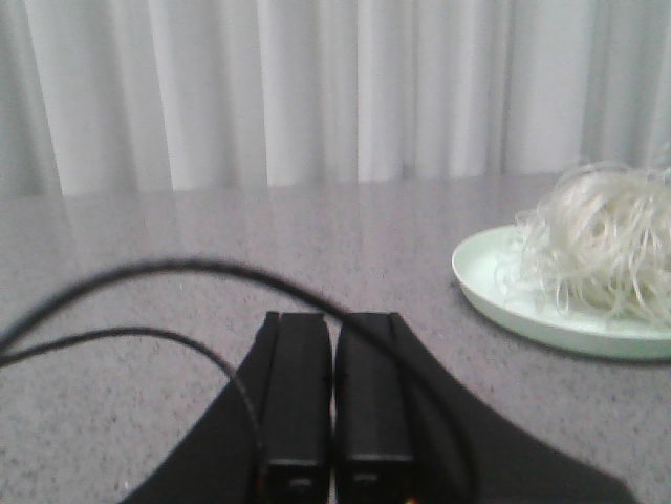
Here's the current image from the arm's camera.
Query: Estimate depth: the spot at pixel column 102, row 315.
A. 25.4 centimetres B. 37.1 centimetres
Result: B
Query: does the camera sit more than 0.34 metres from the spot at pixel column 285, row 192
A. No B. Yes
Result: B
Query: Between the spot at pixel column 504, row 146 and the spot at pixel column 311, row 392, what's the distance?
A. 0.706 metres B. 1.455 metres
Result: A
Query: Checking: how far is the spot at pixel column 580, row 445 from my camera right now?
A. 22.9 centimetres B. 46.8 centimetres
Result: A
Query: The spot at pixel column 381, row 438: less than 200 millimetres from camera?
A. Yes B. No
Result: A
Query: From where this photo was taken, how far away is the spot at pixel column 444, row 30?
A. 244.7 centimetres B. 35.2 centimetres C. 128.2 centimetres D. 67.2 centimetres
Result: D
